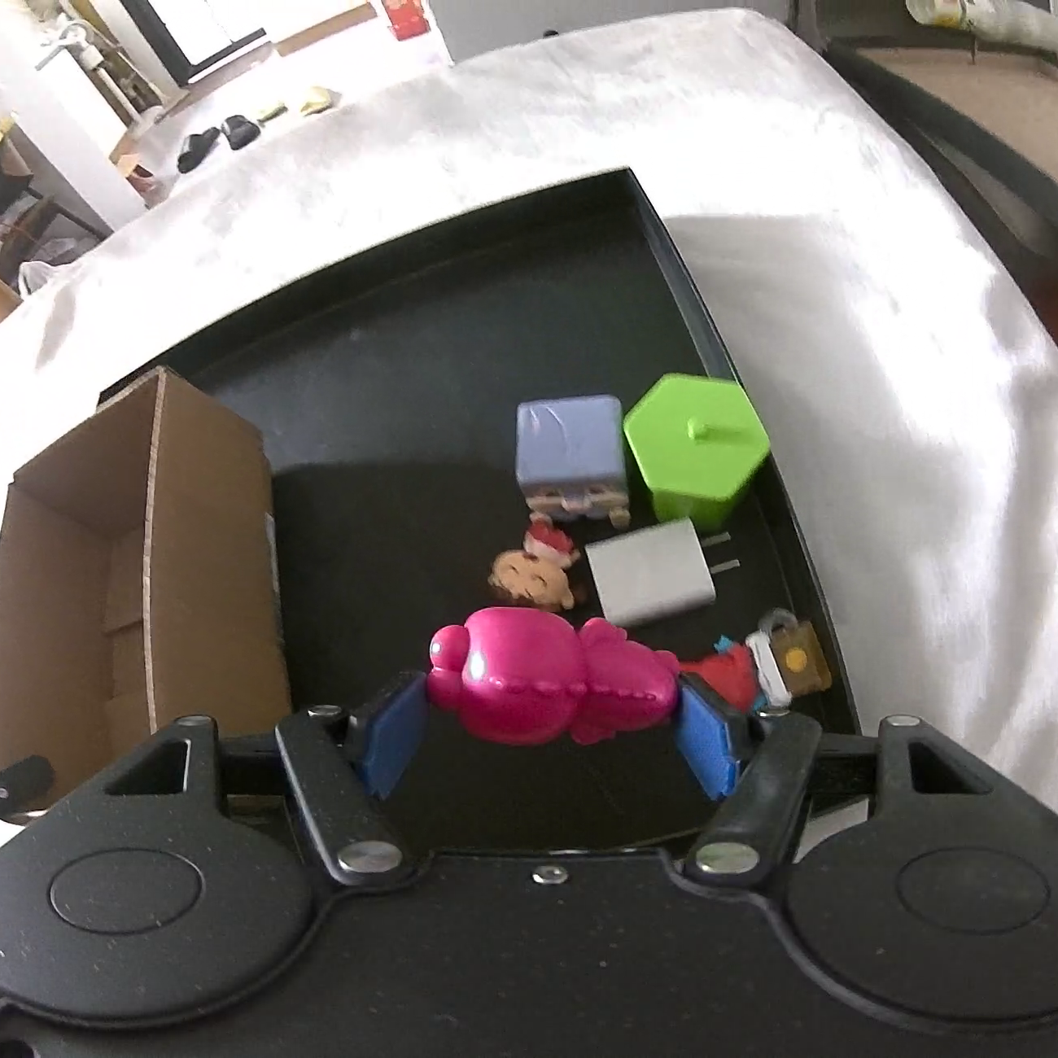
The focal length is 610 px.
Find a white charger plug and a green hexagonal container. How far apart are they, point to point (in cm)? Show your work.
White charger plug: at (652, 583), depth ~ 25.0 cm
Green hexagonal container: at (696, 443), depth ~ 23.6 cm
Gap in the image plane ~ 5.9 cm
Depth gap = 25.0 - 23.6 = 1.4 cm
Total distance = sqrt(gap in the image plane**2 + depth gap**2) = sqrt(5.9**2 + 1.4**2) = 6.1 cm
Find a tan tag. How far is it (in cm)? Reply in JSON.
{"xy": [799, 661], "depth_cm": 22.3}
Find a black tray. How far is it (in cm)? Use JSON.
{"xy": [412, 343], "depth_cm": 34.7}
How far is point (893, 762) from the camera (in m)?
0.073
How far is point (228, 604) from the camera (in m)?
0.235
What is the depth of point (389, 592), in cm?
29.3
